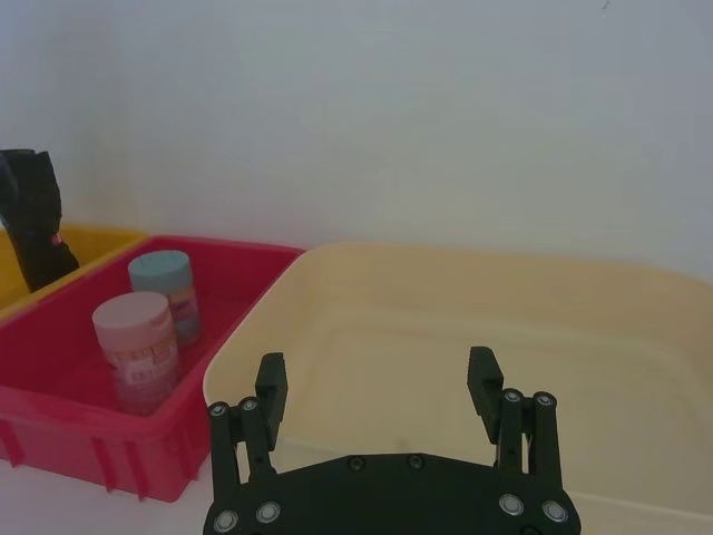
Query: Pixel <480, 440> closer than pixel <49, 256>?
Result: yep
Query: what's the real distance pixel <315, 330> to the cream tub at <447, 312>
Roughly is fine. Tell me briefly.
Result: They're about 13 cm apart.
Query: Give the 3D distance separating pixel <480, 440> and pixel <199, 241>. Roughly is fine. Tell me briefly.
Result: The distance is about 32 cm.
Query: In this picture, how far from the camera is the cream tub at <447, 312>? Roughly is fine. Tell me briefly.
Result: Looks like 43 cm.
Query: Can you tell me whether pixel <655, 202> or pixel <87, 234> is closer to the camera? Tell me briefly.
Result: Pixel <655, 202>, by the look of it.
